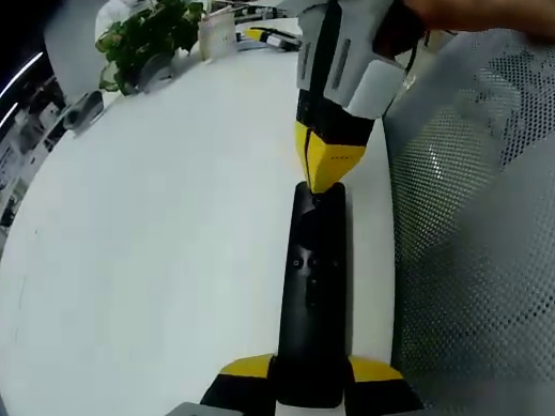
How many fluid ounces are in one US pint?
16 fluid ounces

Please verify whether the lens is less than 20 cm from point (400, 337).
Yes.

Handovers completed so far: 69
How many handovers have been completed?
69 handovers

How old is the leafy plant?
Can't tell from a photo.

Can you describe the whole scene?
A pale tabletop fills much of the view, with a long dark object held between yellow-and-black gripper fingers at the bottom. Another gripper with yellow tips reaches in from the top. Leafy greenery and a few other items sit toward the back, and a grey mesh surface runs down the right side.

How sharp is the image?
It is rather soft and grainy, with little fine detail.

